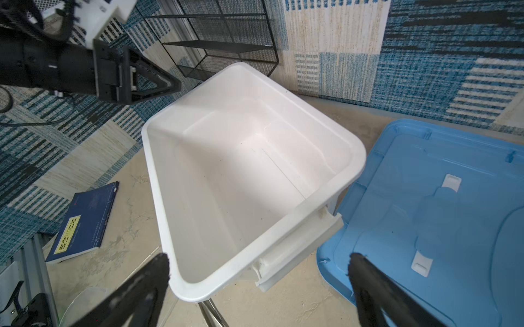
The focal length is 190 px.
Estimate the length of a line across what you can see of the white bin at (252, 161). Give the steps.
True size: about 25.8 cm
Opposite edges: (152, 194), (365, 156)
Size in pixels = sqrt((365 - 152)^2 + (194 - 156)^2) = 216 px
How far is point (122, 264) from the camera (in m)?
0.405
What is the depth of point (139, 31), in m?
0.585
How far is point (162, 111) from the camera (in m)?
0.359
